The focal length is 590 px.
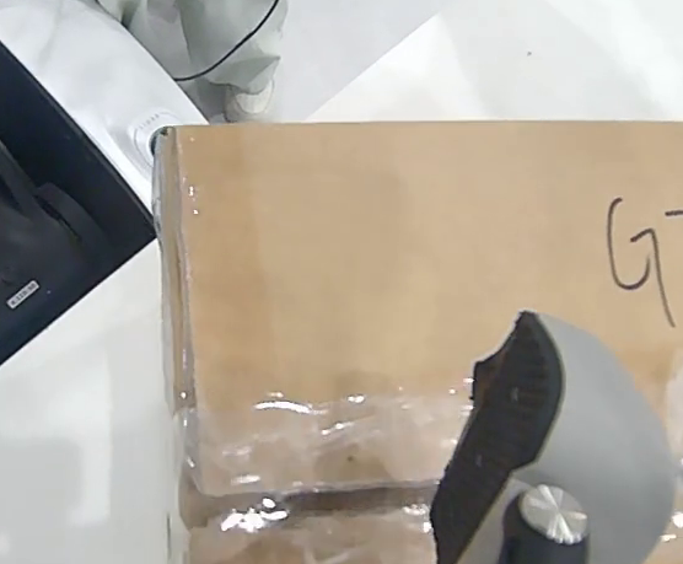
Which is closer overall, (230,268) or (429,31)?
(230,268)

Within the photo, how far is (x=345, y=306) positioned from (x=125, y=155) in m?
0.499

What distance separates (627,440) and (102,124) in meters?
0.618

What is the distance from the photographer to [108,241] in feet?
2.100

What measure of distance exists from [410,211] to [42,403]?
22.5 centimetres

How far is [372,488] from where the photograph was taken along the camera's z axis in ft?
0.494

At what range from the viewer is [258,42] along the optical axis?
34.02 inches

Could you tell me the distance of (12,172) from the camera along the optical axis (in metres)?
0.587

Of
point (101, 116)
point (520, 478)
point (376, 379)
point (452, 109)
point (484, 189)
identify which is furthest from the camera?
point (101, 116)

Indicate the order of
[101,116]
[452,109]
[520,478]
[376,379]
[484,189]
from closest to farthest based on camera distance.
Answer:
[520,478]
[376,379]
[484,189]
[452,109]
[101,116]

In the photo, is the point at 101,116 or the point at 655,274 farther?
the point at 101,116

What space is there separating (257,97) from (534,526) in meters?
0.992

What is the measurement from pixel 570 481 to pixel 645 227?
0.486ft

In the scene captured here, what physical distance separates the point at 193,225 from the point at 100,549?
20.3 centimetres

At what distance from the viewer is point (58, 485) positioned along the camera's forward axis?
275 mm

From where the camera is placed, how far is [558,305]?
0.186 m

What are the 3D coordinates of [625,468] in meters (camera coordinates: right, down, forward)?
(0.039, 0.026, 0.086)

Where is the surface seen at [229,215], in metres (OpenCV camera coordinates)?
(-0.035, -0.019, 0.171)

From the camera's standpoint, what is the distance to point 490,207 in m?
0.197

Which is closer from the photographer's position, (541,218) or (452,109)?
(541,218)

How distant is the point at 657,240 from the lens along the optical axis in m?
0.210

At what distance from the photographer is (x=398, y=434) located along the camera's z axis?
0.508ft

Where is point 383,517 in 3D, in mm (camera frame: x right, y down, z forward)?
(10, 62, 152)
